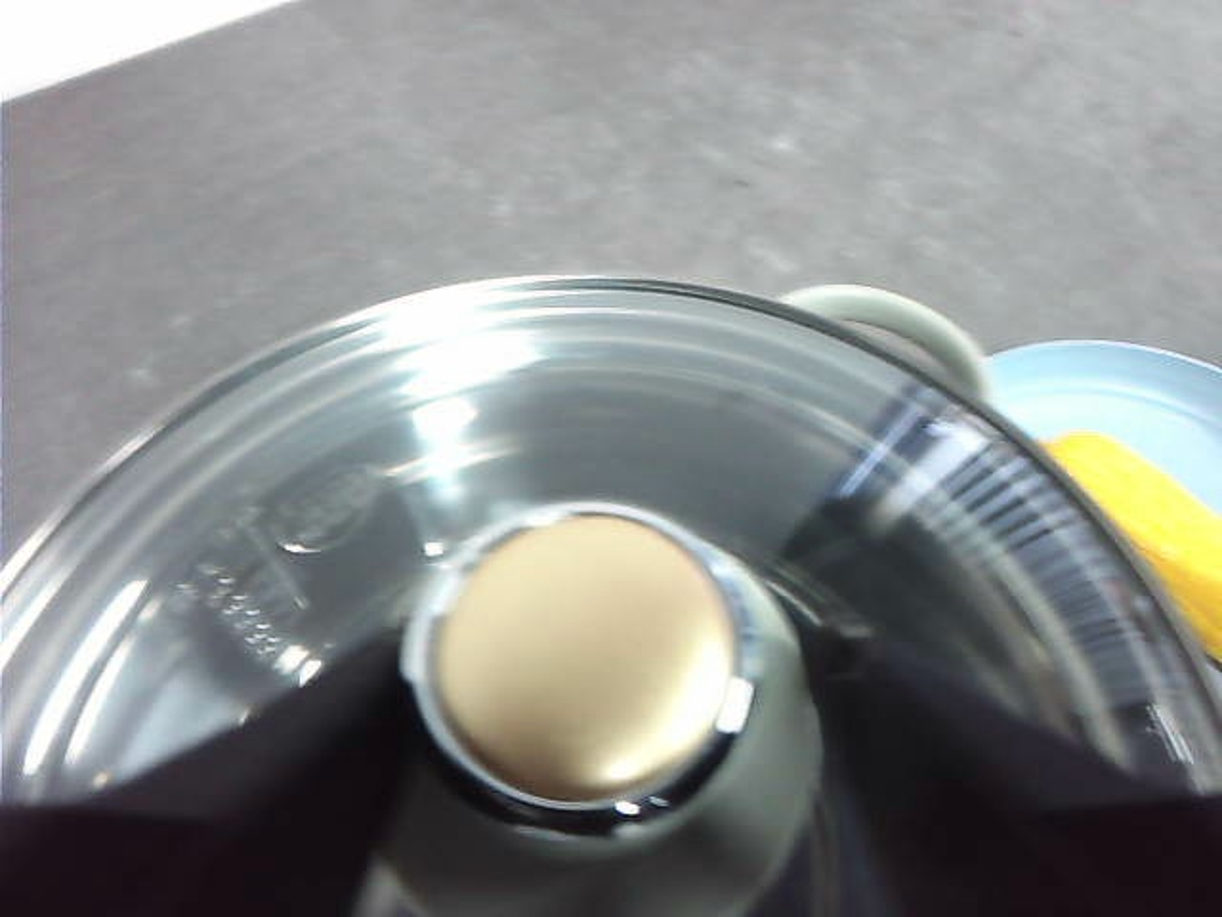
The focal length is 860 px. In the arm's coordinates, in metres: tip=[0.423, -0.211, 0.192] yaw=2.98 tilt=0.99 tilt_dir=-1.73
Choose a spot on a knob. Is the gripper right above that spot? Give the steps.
Knob: pixel (583, 658)
Spot straight below the gripper: (624, 634)
Gap right in the picture ≈ -0.005 m
Gap up in the picture ≈ -0.012 m
Picture right, in the arm's axes = (cos(yaw), sin(yaw)) = (cos(2.98), sin(2.98)) = (-0.987, 0.161)
Picture up, in the arm's axes = (-sin(yaw), cos(yaw)) = (-0.161, -0.987)
Move = gap right × picture right + gap up × picture up = -0.005 × (-0.987, 0.161) + (-0.012) × (-0.161, -0.987) = (0.007, 0.011) m
Target = tip + move = (0.423, -0.211) + (0.007, 0.011) = (0.430, -0.200) m
Length of the move = √(0.007² + 0.011²) = 0.013 m
Lined up (within 0.02 m)? 0.013 < 0.02, so yes
